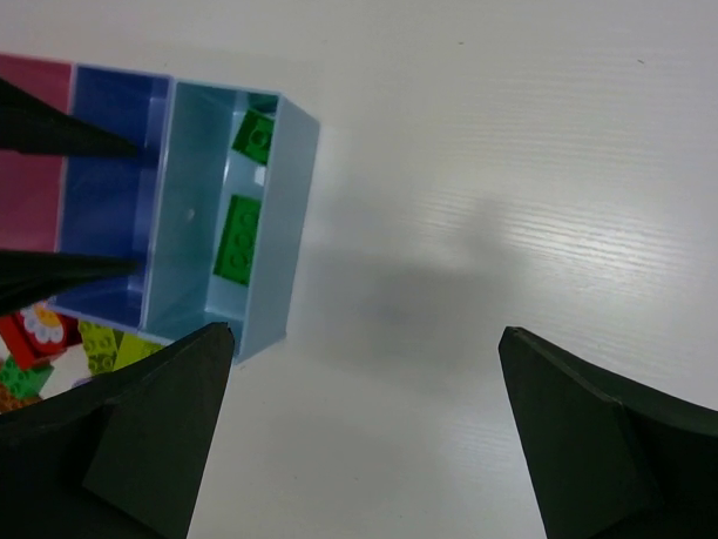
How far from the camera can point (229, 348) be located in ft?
0.50

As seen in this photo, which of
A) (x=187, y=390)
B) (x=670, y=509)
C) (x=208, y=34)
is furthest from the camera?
(x=208, y=34)

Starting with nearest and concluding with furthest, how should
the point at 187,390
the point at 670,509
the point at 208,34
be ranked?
1. the point at 670,509
2. the point at 187,390
3. the point at 208,34

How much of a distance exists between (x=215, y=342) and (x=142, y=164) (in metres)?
0.29

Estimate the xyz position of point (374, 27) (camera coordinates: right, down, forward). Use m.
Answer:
(0.011, -0.171, 0.325)

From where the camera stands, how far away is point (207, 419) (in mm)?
130

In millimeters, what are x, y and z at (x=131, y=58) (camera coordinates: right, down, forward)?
(-184, -171, 376)

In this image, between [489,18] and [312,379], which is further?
[312,379]

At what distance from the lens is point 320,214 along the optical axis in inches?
13.56

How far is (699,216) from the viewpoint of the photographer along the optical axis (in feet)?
0.93

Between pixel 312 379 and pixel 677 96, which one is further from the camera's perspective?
pixel 312 379

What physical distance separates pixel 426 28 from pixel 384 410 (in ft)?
0.90

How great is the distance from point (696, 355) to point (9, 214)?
0.50 meters

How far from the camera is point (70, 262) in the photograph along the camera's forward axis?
23.6 centimetres

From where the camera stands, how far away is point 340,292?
0.34m

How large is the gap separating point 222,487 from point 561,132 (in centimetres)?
37.7

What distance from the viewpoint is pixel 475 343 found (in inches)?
12.70

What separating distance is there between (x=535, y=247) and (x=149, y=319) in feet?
0.86

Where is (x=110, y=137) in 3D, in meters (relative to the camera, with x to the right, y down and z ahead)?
(-0.141, -0.075, 0.264)

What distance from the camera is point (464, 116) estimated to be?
1.029 feet

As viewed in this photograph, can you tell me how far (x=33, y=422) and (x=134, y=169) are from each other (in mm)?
337

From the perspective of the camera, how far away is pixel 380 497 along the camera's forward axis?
0.35 meters

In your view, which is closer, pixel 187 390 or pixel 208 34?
pixel 187 390
